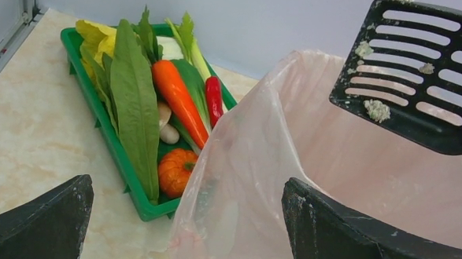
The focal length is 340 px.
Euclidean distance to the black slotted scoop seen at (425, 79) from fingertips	23.0 centimetres
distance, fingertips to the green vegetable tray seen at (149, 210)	28.9 centimetres
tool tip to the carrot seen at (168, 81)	39.5 centimetres
